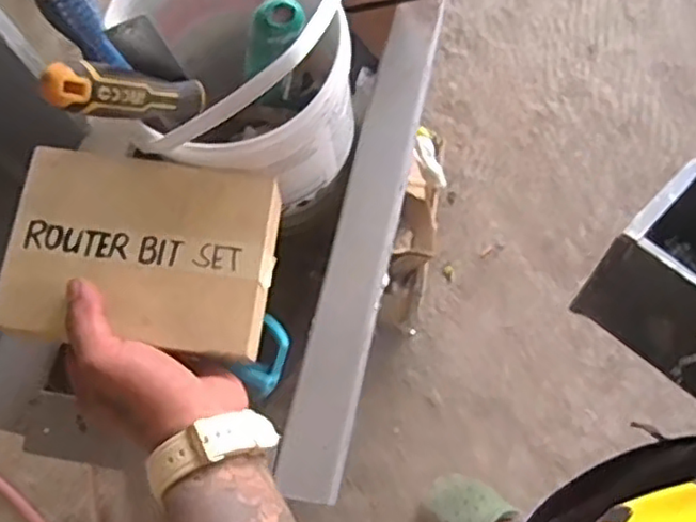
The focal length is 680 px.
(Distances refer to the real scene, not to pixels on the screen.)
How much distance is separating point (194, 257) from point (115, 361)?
8.4 cm

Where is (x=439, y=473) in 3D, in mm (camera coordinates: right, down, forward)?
(189, 438, 1423)

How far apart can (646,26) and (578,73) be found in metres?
0.249

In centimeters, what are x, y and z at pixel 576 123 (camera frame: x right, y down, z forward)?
(57.2, -34.4, 166.5)

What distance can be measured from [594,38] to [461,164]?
1.721ft

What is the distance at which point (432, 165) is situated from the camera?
1391mm

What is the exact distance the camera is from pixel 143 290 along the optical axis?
450 millimetres

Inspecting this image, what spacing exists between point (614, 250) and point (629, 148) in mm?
1204

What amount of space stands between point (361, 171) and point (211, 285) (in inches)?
7.53

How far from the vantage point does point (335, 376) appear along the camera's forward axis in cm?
53.2

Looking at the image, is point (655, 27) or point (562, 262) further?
point (655, 27)

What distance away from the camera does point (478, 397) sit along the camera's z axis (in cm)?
145.6

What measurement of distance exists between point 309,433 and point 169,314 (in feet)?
0.477

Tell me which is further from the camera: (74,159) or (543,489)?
(543,489)

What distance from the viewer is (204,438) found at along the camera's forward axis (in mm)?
390

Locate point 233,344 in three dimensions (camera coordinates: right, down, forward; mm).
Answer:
(-74, 54, 452)

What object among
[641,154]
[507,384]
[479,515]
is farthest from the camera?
[641,154]

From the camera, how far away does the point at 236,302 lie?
0.456 metres

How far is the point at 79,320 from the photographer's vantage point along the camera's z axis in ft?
1.381

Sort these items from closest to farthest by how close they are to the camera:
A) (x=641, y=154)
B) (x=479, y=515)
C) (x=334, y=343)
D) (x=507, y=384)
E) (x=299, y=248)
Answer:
1. (x=334, y=343)
2. (x=299, y=248)
3. (x=479, y=515)
4. (x=507, y=384)
5. (x=641, y=154)

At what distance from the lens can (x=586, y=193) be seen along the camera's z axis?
158.5 cm

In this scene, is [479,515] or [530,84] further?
[530,84]

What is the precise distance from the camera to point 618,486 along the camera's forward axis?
612 millimetres
